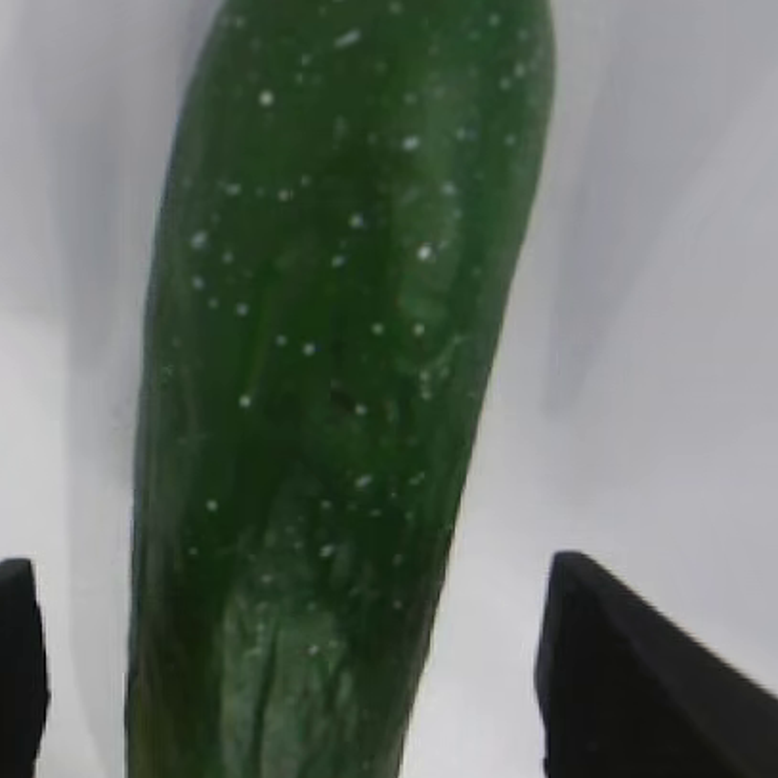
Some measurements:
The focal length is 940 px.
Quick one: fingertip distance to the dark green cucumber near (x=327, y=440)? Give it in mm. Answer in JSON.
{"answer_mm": 31}
